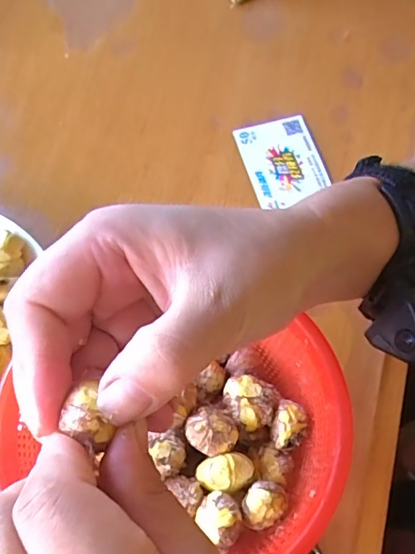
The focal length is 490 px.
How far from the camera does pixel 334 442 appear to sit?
22.6cm

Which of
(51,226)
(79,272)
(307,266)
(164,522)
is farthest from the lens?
(51,226)

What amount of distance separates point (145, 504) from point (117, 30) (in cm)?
39.8

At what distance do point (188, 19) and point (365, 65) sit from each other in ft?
0.483

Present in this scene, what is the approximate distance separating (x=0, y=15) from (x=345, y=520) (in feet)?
1.521

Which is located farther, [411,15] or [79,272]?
[411,15]

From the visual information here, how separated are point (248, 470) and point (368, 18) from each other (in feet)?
1.253

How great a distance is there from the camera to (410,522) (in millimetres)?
301

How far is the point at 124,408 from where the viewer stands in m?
0.151

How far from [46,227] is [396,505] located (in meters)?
0.313

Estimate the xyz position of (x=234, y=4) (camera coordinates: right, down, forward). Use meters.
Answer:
(0.025, -0.218, 0.453)

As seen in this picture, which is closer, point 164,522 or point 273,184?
point 164,522

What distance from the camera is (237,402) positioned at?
0.832 ft

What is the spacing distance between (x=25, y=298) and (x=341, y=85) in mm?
336

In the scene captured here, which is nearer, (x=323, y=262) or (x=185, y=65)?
(x=323, y=262)

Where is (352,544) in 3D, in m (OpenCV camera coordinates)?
(0.082, 0.151, 0.250)

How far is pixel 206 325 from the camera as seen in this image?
157 mm

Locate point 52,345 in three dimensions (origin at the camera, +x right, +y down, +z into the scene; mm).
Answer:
(-50, 23, 163)

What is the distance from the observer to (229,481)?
0.763 ft

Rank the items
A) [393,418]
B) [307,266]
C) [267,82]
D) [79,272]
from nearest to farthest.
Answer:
[79,272], [307,266], [393,418], [267,82]

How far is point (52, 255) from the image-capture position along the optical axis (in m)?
0.170

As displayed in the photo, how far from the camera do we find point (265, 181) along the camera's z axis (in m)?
0.367

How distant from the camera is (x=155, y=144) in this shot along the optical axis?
1.274ft
